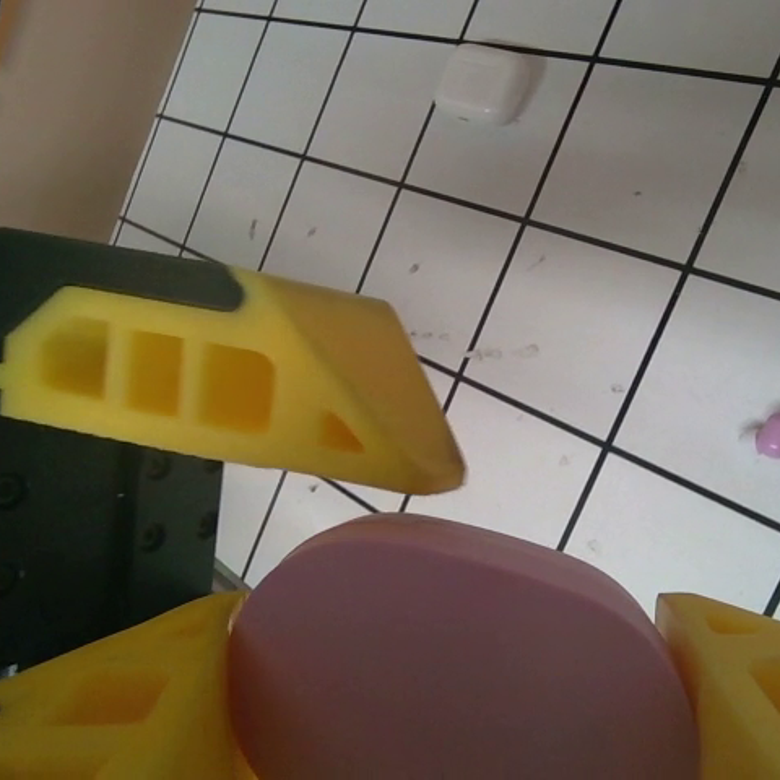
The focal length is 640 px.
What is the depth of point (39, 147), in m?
0.586
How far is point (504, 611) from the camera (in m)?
0.075
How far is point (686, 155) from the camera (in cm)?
33.5
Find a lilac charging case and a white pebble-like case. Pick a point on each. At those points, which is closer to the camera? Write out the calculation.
Lilac charging case: at (460, 667), depth ≈ 7.5 cm
White pebble-like case: at (488, 83), depth ≈ 38.9 cm
Comparison: 7.5 < 38.9
Closer: lilac charging case
